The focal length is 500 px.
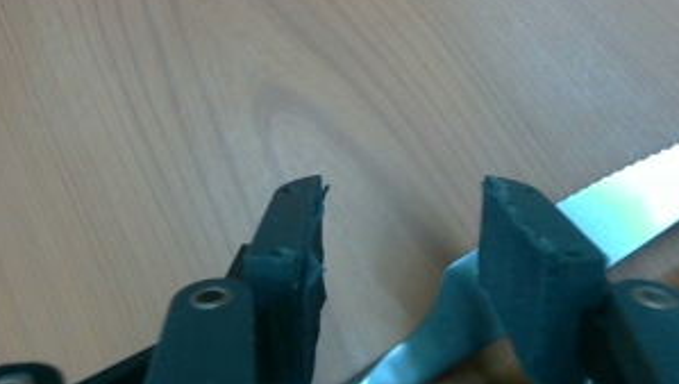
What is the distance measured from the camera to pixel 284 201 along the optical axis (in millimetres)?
92

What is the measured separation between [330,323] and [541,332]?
0.075 metres

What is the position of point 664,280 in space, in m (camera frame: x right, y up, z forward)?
(0.075, -0.021, 0.111)

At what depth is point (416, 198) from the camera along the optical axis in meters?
0.137

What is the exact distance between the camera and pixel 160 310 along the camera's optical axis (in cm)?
15.7

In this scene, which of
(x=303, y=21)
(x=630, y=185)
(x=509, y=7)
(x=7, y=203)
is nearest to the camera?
(x=630, y=185)

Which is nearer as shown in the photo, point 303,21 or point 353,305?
point 353,305

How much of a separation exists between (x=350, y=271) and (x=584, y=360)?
0.249 ft

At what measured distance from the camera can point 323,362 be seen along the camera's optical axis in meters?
0.134

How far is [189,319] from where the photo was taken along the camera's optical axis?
65 millimetres

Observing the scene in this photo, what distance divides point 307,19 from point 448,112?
60mm

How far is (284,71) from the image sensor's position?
0.162 metres

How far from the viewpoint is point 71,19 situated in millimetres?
205

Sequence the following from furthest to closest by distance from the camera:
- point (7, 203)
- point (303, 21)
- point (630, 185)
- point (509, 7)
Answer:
point (7, 203) → point (303, 21) → point (509, 7) → point (630, 185)

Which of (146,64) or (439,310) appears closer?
(439,310)

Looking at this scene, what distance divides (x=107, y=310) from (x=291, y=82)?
95mm

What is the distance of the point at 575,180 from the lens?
12.4cm

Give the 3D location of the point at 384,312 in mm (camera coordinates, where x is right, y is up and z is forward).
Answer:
(12, -32, 132)

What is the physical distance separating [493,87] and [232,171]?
84mm

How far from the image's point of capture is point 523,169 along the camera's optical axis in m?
0.130

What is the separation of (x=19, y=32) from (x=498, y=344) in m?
0.225

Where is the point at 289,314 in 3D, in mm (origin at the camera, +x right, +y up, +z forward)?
(-7, -18, 74)

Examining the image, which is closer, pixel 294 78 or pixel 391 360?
pixel 391 360
